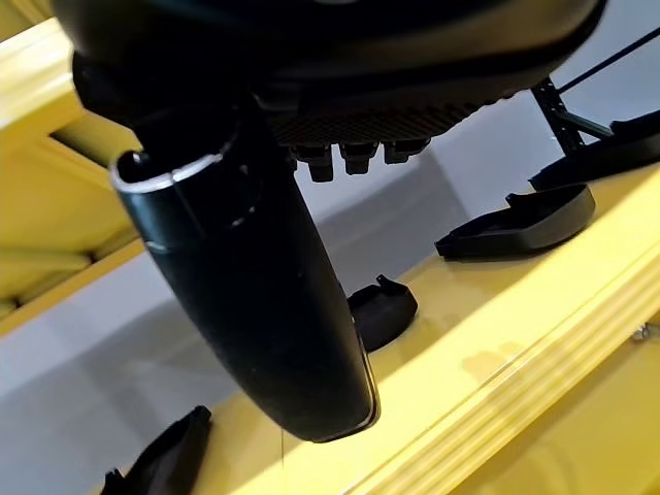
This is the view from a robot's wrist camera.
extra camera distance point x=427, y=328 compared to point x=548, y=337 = 129 millimetres
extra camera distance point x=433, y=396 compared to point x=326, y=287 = 215 millimetres
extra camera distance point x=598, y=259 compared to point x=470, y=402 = 69 millimetres
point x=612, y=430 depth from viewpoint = 545 millimetres
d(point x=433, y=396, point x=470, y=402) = 35 millimetres
